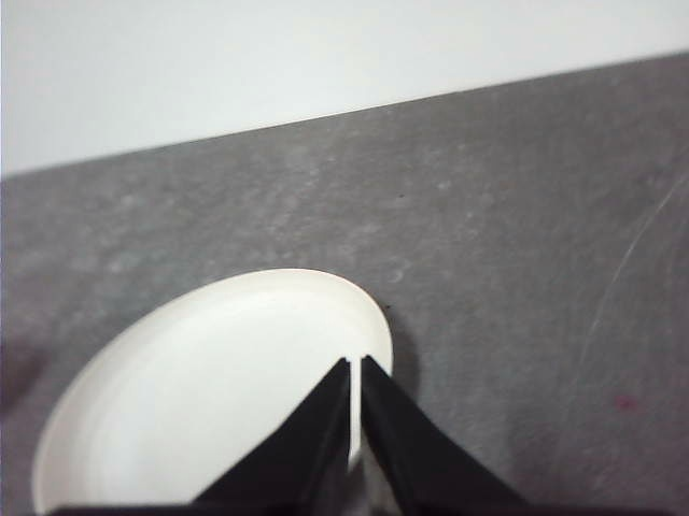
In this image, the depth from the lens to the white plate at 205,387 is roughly 30.6 centimeters.
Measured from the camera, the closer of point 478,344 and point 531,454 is point 531,454.
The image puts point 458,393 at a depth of 25.9 centimeters.
